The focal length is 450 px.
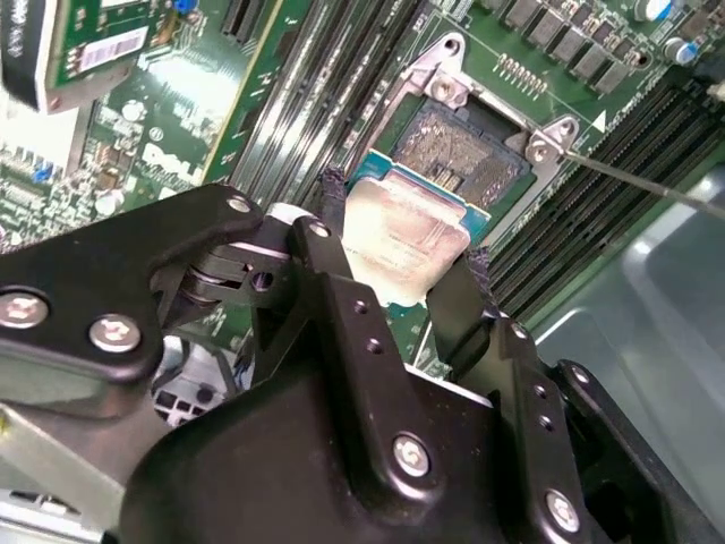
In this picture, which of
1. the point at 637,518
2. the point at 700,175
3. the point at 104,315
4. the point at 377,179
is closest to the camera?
the point at 104,315

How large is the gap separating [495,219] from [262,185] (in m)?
0.102

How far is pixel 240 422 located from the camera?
0.202 ft

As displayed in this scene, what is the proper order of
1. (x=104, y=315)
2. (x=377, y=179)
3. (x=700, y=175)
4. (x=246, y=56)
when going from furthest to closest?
(x=700, y=175), (x=246, y=56), (x=377, y=179), (x=104, y=315)

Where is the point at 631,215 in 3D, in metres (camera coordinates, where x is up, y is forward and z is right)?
(0.023, 0.194, 0.118)

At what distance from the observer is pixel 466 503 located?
0.067m

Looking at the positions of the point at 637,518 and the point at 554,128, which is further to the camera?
the point at 554,128

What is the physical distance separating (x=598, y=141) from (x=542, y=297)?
7.9 cm

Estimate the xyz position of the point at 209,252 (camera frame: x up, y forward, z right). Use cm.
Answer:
(0.4, 9.5, -3.2)

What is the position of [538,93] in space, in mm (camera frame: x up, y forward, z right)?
(66, 167, 67)

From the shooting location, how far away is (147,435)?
0.062 meters

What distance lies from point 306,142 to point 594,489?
0.483 ft

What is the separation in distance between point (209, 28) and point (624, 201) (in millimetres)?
178

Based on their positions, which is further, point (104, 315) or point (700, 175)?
point (700, 175)

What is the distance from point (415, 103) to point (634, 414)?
14.4 cm

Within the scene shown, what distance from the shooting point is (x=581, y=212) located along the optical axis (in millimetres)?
194

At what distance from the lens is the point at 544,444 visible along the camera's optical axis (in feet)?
0.258

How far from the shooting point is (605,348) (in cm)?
19.3

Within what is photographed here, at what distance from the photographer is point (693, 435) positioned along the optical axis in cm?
14.7

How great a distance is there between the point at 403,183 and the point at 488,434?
0.259ft

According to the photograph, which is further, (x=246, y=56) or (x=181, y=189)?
(x=181, y=189)

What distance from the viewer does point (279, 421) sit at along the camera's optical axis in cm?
6.5

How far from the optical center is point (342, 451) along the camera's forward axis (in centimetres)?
6.5
